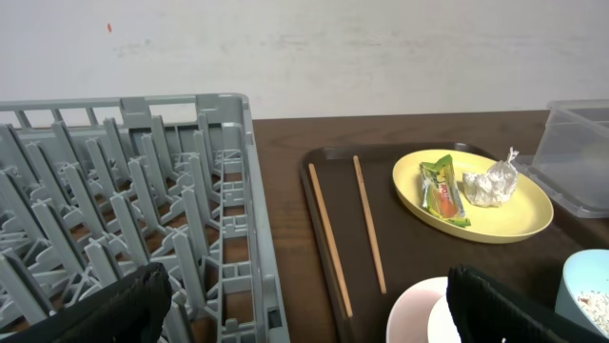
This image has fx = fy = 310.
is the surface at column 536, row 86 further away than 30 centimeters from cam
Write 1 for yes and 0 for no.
1
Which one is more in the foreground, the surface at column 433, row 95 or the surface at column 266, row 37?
surface at column 266, row 37
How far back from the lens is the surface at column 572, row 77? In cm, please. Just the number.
64
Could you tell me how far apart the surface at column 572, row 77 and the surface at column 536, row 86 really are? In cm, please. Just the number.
8
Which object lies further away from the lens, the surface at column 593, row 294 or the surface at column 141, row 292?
surface at column 593, row 294
